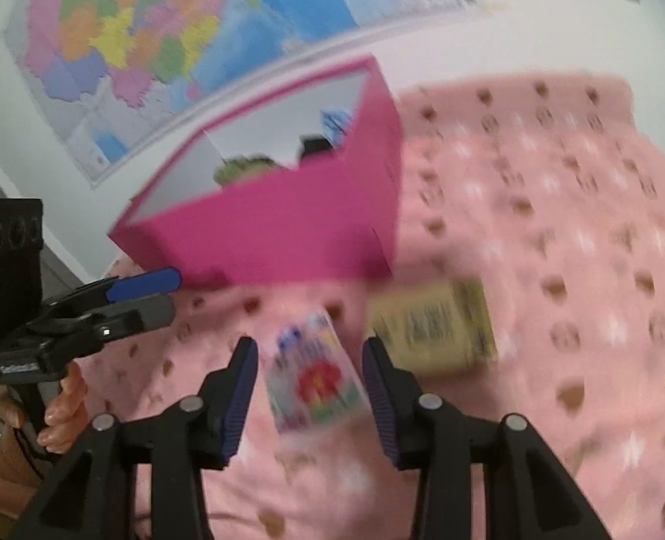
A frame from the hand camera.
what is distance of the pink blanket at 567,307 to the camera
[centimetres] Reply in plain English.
14.3 centimeters from the camera.

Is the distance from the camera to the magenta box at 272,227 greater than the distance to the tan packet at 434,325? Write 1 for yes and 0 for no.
1

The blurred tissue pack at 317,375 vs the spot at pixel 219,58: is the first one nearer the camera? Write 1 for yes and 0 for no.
1

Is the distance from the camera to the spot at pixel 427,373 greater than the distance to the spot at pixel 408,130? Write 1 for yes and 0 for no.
0

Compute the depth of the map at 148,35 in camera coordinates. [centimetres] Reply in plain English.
Estimated at 30.2 centimeters.

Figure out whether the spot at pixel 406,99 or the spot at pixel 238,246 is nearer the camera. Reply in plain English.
Should be the spot at pixel 238,246.

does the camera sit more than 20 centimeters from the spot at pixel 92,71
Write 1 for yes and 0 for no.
1

